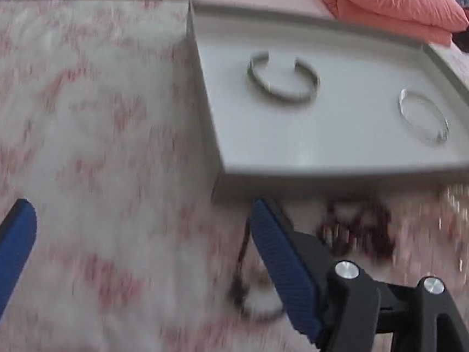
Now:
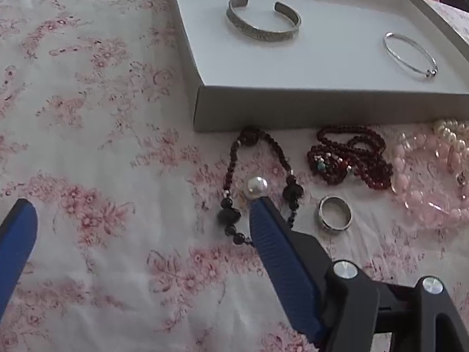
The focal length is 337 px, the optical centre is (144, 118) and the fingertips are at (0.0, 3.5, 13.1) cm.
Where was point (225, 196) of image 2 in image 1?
[236, 272]
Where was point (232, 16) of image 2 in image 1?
[253, 75]
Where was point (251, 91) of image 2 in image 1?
[270, 173]
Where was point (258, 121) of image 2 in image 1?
[272, 196]
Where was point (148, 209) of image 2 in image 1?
[163, 281]
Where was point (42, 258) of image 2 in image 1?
[61, 322]
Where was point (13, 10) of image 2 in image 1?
[33, 52]
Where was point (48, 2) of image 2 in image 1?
[68, 45]
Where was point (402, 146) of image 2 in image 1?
[407, 217]
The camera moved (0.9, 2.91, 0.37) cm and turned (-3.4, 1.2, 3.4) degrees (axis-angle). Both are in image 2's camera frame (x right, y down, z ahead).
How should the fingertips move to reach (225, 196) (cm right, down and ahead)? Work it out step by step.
In image 1: (236, 272)
Lens distortion: too large to triangulate
Depth by eye ≈ 15.6 cm
Right of the camera ≈ 3.9 cm
Down from the camera ≈ 3.8 cm
Offset = (right, down, depth) - fingertips = (3.9, 3.8, 15.6) - (0.0, 3.5, 13.1) = (3.9, 0.3, 2.5) cm
Between the fingers? no
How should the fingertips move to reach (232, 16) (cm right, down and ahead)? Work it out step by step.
In image 1: (253, 75)
Lens distortion: too large to triangulate
Depth by eye ≈ 26.6 cm
Right of the camera ≈ 7.4 cm
Down from the camera ≈ -8.5 cm
Offset = (right, down, depth) - fingertips = (7.4, -8.5, 26.6) - (0.0, 3.5, 13.1) = (7.4, -12.0, 13.5) cm
Between the fingers? no
